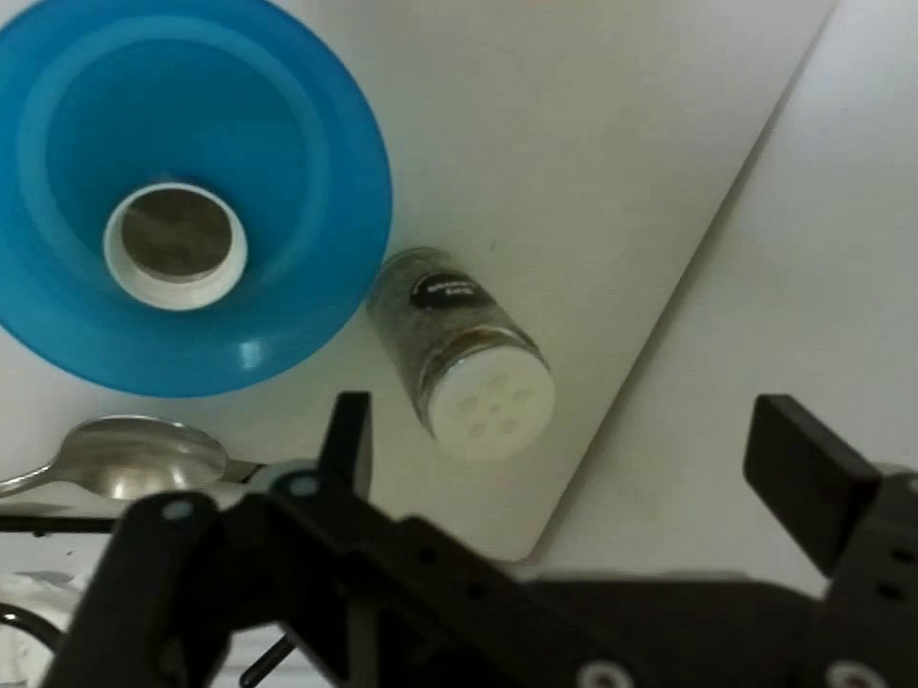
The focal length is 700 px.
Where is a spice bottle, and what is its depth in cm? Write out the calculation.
Position in the image: (440, 321)
Endpoints: (405, 393), (509, 315)
Apparent size = sqrt((509 - 405)**2 + (393 - 315)**2) = 130 px
Physical size ~ 4.1 cm
Depth = focal length * physical size / apparent size = 700 * 4.1 / 130 = 22.1 cm
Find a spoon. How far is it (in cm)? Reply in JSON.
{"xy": [138, 458], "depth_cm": 26.0}
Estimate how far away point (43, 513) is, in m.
0.31
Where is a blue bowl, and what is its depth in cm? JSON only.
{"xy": [209, 125], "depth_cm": 23.2}
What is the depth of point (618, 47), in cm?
26.5
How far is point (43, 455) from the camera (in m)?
0.27
